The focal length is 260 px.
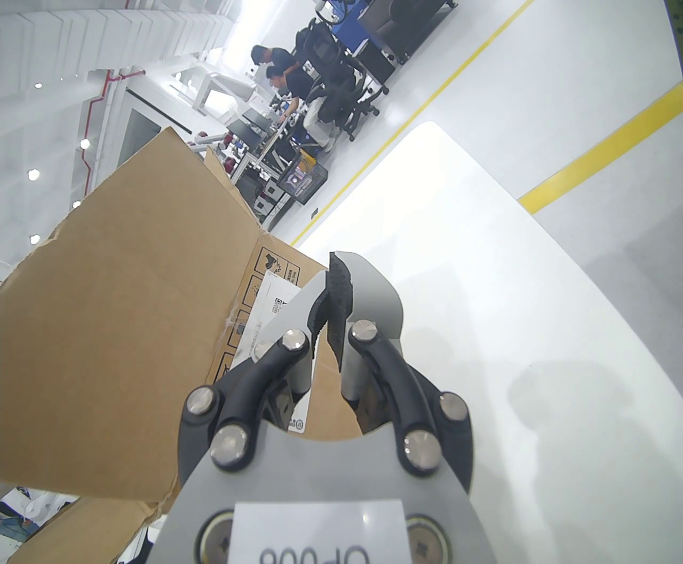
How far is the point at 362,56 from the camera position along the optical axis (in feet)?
8.762

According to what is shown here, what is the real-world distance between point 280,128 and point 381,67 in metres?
1.366

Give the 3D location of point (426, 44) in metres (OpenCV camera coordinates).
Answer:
(0.936, -2.214, 2.269)

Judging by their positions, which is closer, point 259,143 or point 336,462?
point 336,462

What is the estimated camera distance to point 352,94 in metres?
2.553

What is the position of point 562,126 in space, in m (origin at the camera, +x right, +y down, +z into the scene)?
(0.891, -0.570, 0.880)

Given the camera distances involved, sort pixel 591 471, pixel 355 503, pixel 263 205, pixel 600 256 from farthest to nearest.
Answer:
pixel 263 205 → pixel 600 256 → pixel 591 471 → pixel 355 503

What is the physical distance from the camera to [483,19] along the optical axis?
1662 millimetres

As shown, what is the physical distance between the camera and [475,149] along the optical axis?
3.919 feet

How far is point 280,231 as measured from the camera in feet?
9.715

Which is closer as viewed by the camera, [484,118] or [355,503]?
[355,503]

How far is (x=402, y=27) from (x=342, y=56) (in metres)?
0.750

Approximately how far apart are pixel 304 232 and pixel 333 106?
141.4 cm

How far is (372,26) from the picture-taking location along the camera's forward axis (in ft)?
8.094

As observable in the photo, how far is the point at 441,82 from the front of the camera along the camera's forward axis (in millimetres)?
1732

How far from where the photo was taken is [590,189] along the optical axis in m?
0.721

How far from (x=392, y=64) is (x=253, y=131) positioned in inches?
69.86

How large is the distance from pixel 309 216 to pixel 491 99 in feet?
5.427

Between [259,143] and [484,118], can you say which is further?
[259,143]

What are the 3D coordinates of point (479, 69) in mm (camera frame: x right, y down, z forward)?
(925, -1266, 1445)

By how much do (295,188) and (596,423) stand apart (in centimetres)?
287.0

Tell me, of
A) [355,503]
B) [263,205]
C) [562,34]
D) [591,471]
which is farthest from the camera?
[263,205]

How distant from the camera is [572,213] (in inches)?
29.16
